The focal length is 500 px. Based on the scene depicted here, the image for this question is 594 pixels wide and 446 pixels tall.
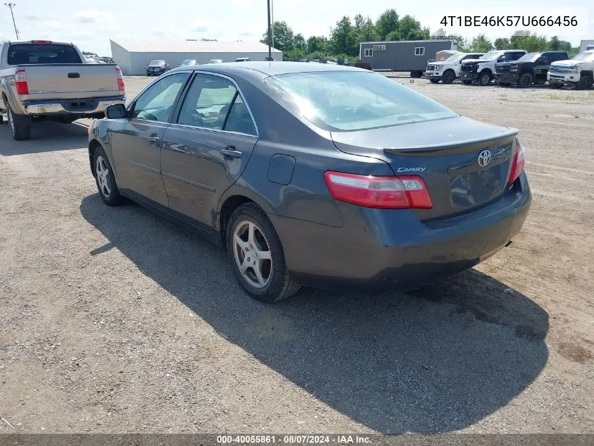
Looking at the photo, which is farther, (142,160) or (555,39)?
(555,39)

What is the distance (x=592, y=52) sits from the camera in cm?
2366

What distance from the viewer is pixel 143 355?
3042mm

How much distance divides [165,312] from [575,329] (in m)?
2.73

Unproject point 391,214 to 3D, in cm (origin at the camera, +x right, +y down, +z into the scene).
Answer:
(52, -5, 272)

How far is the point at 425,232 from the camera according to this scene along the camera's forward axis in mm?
2777

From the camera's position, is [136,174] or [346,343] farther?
[136,174]

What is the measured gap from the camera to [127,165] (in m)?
5.07

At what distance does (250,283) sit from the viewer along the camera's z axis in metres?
3.68

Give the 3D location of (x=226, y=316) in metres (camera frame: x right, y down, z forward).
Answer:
(-0.49, 0.65, 3.47)

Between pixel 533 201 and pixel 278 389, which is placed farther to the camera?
pixel 533 201

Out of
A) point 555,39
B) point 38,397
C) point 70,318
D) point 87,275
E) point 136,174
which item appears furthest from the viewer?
point 555,39

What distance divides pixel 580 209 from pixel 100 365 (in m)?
4.93

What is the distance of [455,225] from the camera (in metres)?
2.91

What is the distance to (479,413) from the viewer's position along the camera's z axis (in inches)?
98.0

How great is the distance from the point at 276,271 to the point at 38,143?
9.36 metres

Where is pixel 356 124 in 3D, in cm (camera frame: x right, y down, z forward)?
(39, -64, 325)

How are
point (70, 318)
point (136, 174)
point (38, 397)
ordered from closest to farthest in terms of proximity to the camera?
point (38, 397) → point (70, 318) → point (136, 174)

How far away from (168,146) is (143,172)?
2.19ft

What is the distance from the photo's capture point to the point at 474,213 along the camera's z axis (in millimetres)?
3052

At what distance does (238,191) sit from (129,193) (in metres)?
2.24

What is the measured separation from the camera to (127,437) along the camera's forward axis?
241 centimetres

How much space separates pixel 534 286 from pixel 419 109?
159cm
